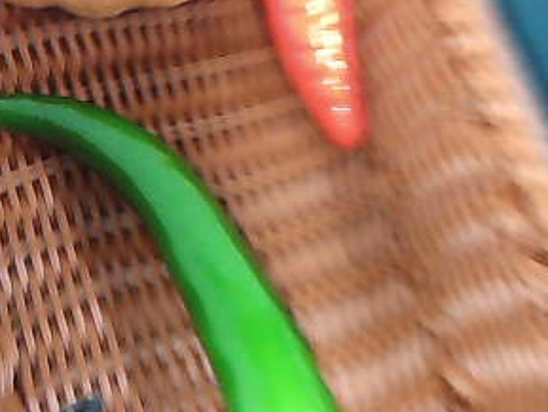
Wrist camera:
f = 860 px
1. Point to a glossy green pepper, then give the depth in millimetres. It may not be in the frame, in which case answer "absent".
<198, 268>, 247 millimeters
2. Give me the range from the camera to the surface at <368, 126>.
approximately 288 millimeters
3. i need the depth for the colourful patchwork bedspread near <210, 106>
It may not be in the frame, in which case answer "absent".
absent
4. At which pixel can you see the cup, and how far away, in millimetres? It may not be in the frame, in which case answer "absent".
absent
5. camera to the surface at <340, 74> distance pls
approximately 279 millimeters
